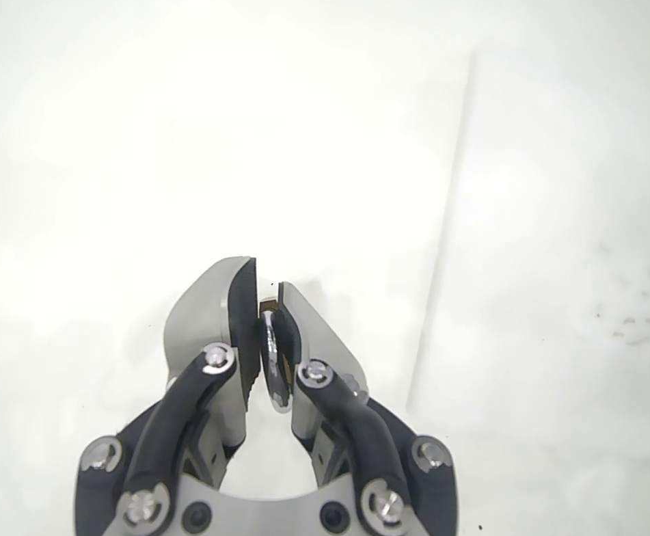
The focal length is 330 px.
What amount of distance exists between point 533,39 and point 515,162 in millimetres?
73

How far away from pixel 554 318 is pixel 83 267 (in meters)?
0.247

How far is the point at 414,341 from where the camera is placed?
17.4 cm

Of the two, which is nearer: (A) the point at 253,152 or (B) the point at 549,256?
(A) the point at 253,152

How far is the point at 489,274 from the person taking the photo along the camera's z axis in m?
0.181

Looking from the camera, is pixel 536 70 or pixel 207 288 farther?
pixel 536 70

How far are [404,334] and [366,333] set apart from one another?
2.0 cm

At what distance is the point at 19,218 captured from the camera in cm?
14.3

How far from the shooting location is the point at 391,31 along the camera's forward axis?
181 mm

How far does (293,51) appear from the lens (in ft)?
0.562

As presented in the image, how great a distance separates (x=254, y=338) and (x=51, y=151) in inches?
5.86

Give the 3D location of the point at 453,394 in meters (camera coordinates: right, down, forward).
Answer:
(0.067, 0.066, 0.176)

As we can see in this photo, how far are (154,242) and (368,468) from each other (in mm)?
140

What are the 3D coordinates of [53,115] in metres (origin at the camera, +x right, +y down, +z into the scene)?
(-0.137, -0.079, 0.148)

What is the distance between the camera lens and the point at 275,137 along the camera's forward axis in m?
0.167

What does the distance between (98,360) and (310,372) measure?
0.127 m

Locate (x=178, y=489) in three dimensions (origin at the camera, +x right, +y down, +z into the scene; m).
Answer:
(-0.028, 0.043, 0.056)

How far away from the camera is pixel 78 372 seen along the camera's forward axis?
0.144 meters

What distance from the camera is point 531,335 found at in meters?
0.184

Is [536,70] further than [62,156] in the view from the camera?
Yes

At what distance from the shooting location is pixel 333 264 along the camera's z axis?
0.169 meters
